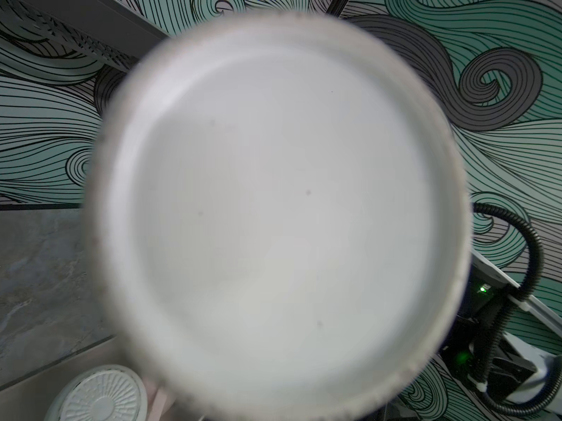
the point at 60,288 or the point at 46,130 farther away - the point at 46,130
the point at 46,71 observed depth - 0.383 meters
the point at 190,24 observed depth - 0.494 meters
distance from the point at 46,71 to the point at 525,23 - 0.960 meters
